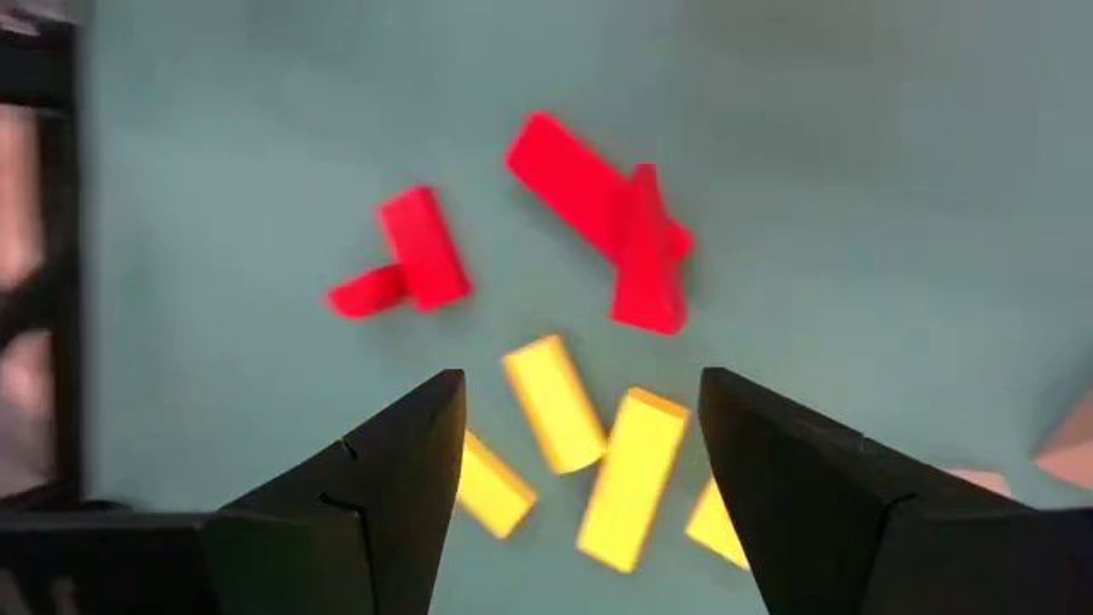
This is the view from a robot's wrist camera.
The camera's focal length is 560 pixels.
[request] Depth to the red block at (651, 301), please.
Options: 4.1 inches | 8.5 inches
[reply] 8.5 inches
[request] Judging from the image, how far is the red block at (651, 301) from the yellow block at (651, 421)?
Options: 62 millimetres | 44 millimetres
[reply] 62 millimetres
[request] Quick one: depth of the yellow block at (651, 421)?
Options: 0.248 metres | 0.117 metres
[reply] 0.248 metres
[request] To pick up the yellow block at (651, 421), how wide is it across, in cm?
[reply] 2.9 centimetres.
